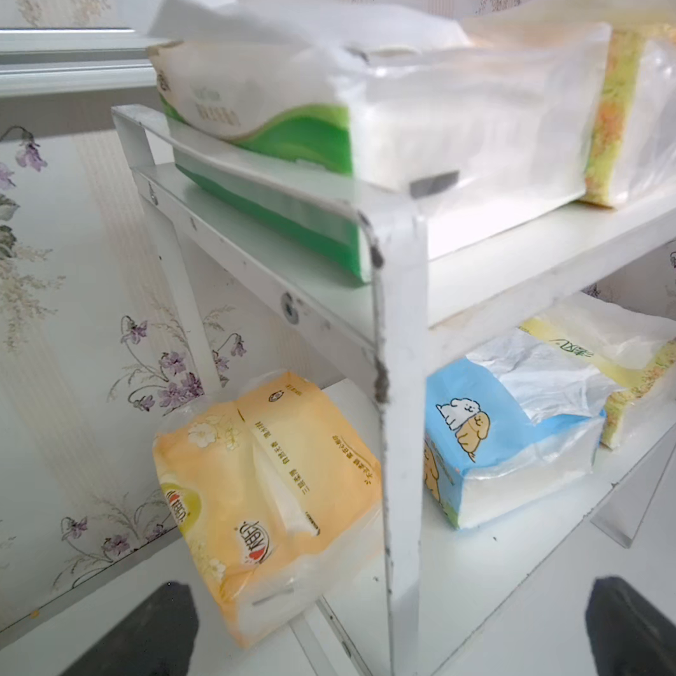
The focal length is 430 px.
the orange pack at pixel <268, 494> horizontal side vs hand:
left
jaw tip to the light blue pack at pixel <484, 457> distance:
142 mm
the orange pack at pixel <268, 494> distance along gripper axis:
109 mm
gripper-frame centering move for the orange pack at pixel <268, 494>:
left by 66 mm and down by 75 mm
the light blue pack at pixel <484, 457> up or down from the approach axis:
down
